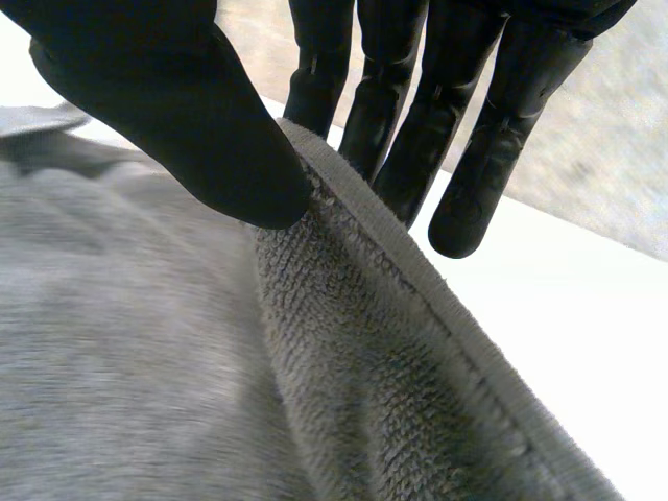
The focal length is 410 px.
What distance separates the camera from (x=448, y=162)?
2.187 ft

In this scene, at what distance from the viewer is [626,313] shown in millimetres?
363

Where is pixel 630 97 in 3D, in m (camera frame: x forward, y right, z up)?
(0.510, 0.377, 0.187)

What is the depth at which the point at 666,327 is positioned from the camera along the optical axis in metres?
0.353

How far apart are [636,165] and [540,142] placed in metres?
0.120

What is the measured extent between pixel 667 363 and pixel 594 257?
19.3 centimetres

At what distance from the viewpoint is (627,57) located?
1.647 feet

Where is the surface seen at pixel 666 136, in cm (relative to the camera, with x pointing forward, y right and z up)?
(50.0, 41.3, 13.6)

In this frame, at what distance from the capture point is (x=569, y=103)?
1.803ft

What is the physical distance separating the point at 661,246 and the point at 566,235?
12.8cm

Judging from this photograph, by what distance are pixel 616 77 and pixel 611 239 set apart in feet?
0.689

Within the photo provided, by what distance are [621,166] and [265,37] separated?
665 millimetres

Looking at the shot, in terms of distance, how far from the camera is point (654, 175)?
0.516 metres

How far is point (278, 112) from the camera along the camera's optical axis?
78.7cm

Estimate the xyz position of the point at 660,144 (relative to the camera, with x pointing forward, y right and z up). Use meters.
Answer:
(0.506, 0.410, 0.127)

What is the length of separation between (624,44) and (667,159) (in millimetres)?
151

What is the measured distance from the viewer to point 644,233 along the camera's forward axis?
1.766ft

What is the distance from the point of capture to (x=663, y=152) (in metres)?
0.506
